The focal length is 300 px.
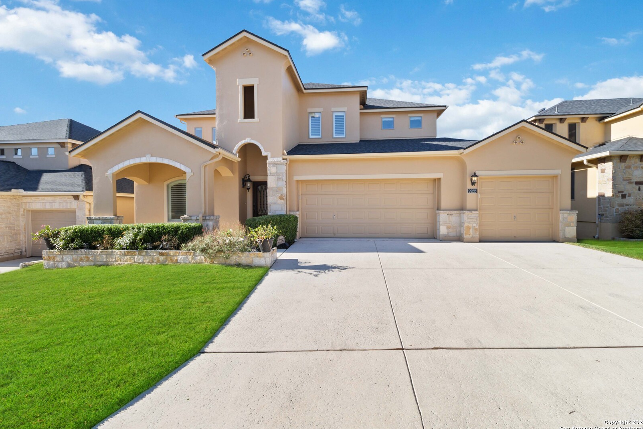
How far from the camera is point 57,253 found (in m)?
8.68

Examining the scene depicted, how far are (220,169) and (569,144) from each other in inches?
537

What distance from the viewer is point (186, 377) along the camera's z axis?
3.22 m

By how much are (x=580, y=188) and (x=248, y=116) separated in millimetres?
16746

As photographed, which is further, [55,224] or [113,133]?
[55,224]

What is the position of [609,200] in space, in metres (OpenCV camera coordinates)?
(12.50, -0.61, 13.09)

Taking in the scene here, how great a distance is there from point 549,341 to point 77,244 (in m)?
11.3

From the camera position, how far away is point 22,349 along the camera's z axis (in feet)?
12.3

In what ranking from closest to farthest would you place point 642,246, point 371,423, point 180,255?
1. point 371,423
2. point 180,255
3. point 642,246

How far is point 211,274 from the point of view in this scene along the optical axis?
23.0 ft

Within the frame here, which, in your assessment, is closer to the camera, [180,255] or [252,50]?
[180,255]

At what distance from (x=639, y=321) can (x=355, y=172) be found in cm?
934

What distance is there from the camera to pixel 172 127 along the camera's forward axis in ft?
34.8

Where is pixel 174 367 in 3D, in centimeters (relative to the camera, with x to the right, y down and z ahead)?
(-165, 172, 339)

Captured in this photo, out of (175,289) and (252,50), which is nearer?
(175,289)

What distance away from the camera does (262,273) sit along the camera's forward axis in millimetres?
7042

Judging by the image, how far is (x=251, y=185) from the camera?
46.6 feet

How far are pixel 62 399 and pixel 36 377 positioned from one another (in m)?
0.65

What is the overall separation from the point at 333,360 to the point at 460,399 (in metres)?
1.34

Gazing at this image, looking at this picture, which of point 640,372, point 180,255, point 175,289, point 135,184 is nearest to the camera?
point 640,372

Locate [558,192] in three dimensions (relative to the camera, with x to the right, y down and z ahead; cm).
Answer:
(912, -84, 1159)

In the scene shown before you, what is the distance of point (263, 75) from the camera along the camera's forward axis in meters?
12.3

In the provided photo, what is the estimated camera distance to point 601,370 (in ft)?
10.7
